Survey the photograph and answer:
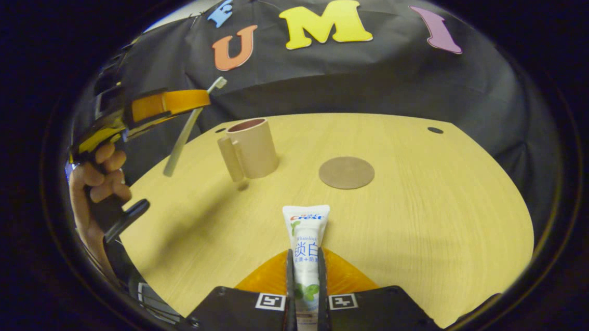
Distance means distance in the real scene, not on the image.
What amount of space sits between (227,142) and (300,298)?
0.234 m

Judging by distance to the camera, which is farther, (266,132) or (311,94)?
(311,94)

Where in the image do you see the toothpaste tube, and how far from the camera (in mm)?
(305, 231), 139 mm

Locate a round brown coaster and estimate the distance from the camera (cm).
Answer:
(346,172), 26.9 cm

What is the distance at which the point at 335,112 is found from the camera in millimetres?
648

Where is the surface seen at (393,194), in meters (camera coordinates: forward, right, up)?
(0.204, 0.142, -0.046)

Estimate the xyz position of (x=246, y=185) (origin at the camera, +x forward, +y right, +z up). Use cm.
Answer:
(29.3, -8.7, -4.0)

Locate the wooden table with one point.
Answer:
[443, 205]

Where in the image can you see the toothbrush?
(188, 130)

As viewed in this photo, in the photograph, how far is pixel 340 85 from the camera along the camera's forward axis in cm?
56.8

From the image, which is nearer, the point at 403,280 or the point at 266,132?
the point at 403,280

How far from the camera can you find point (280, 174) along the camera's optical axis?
30.4cm

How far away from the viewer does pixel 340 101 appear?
2.010ft

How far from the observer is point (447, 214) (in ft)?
0.462

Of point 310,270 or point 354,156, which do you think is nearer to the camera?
point 310,270

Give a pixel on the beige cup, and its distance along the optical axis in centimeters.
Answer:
[250, 148], 26.9 centimeters

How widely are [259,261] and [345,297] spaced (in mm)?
131

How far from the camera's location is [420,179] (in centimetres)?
21.5

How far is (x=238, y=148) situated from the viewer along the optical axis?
26.6cm

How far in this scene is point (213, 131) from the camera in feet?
2.511

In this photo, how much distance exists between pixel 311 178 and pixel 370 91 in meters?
0.509

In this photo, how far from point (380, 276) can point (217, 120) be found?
3.672 feet
